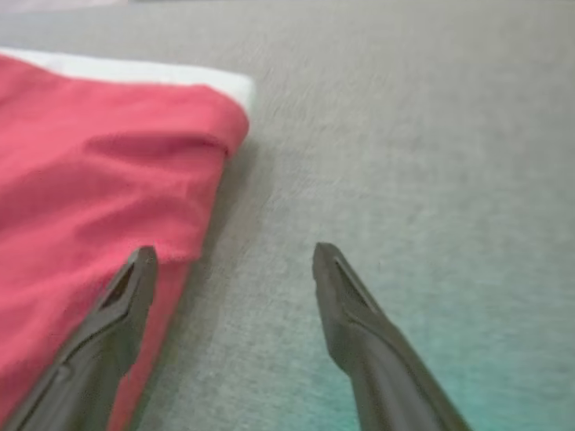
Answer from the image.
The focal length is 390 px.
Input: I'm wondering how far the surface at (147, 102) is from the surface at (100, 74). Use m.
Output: It comes to 0.034 m.
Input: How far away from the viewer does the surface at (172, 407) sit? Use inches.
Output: Depth: 4.1 in.
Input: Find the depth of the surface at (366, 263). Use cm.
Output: Somewhere near 12.7 cm.
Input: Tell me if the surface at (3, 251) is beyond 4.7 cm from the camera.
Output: yes
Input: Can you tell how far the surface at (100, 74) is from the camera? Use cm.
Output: It's about 14.6 cm away.
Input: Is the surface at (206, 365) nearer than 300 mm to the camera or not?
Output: yes
